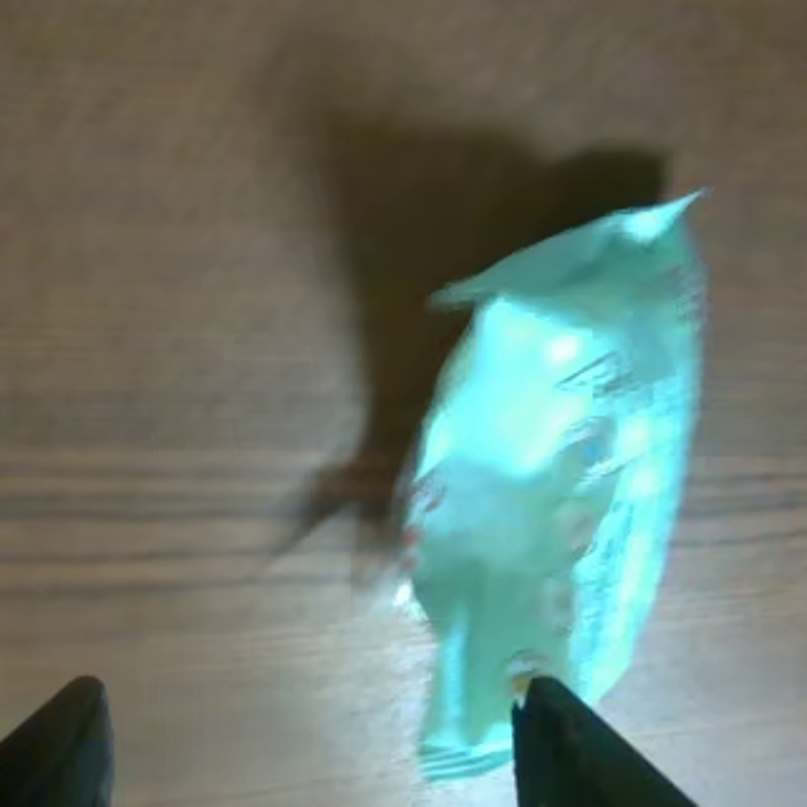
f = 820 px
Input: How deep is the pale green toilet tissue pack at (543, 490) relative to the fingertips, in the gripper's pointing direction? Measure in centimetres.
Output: The pale green toilet tissue pack at (543, 490) is 6.4 centimetres ahead.
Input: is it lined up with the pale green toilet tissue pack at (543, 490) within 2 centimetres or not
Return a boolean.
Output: false
